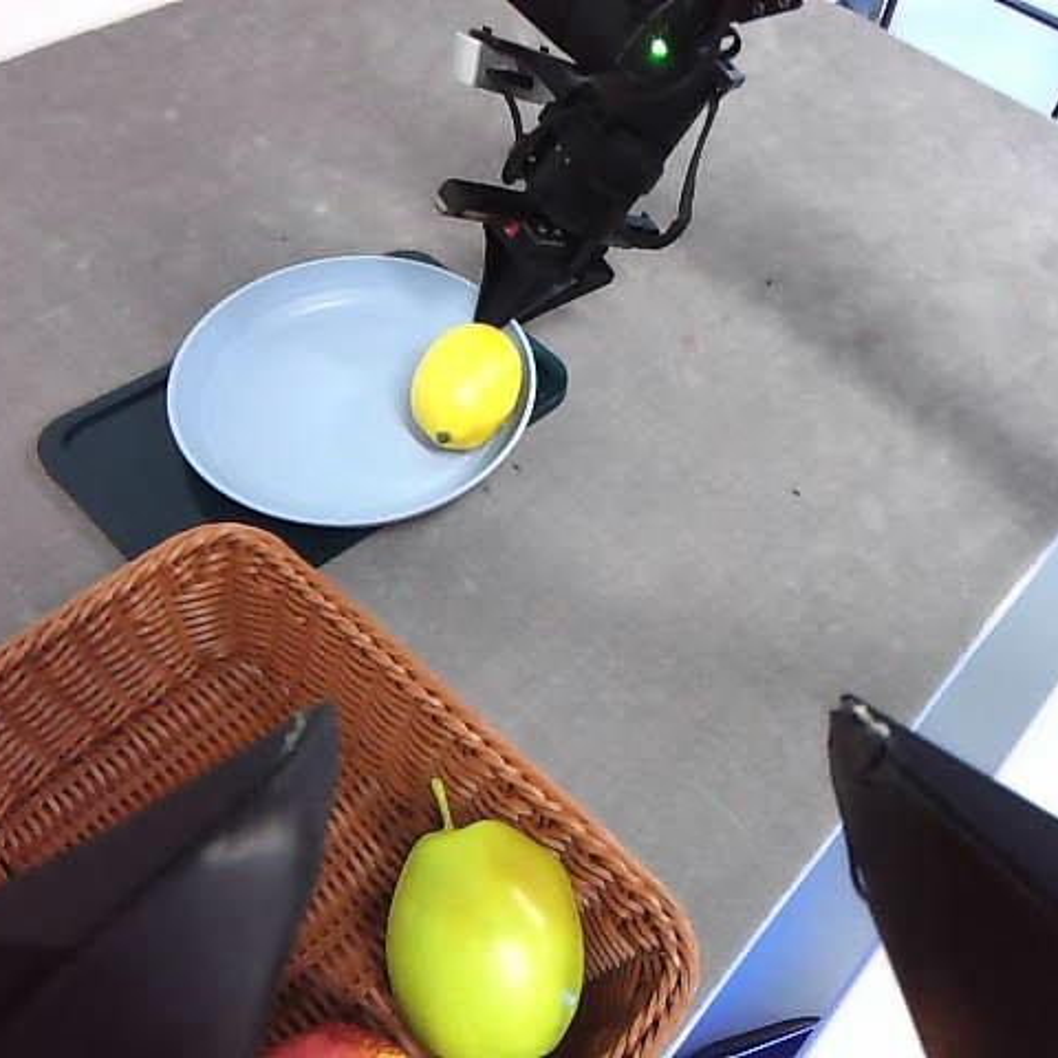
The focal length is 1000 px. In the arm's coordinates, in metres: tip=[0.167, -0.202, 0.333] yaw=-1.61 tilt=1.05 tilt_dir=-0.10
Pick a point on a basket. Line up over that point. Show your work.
Basket: at (109, 706)
Going straight down, the gripper lands: below the picture
Error right in the picture ≈ -0.182 m
Error up in the picture ≈ 0.159 m
Picture right, in the arm's axes = (cos(yaw), sin(yaw)) = (cos(-1.61), sin(-1.61)) = (-0.039, -0.999)
Picture up, in the arm's axes = (-sin(yaw), cos(yaw)) = (0.999, -0.039)
Move = error right * picture right + error up * picture up = -0.182 * (-0.039, -0.999) + 0.159 * (0.999, -0.039) = (0.166, 0.176) m
New position = tip + move = (0.167, -0.202) + (0.166, 0.176) = (0.333, -0.026) m
Distance to move = sqrt(0.166^2 + 0.176^2) = 0.242 m
Lined up already (within 0.02 m)? 0.242 >= 0.02, so no
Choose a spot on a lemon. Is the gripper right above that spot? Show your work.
Lemon: at (466, 384)
Going straight down, the gripper lands: below the picture
Error right in the picture ≈ -0.040 m
Error up in the picture ≈ 0.345 m
Picture right, in the arm's axes = (cos(yaw), sin(yaw)) = (cos(-1.61), sin(-1.61)) = (-0.039, -0.999)
Picture up, in the arm's axes = (-sin(yaw), cos(yaw)) = (0.999, -0.039)
Move = error right * picture right + error up * picture up = -0.040 * (-0.039, -0.999) + 0.345 * (0.999, -0.039) = (0.346, 0.027) m
New position = tip + move = (0.167, -0.202) + (0.346, 0.027) = (0.513, -0.175) m
Distance to move = sqrt(0.346^2 + 0.027^2) = 0.347 m
Lined up (within 0.02 m)? 0.347 >= 0.02, so no
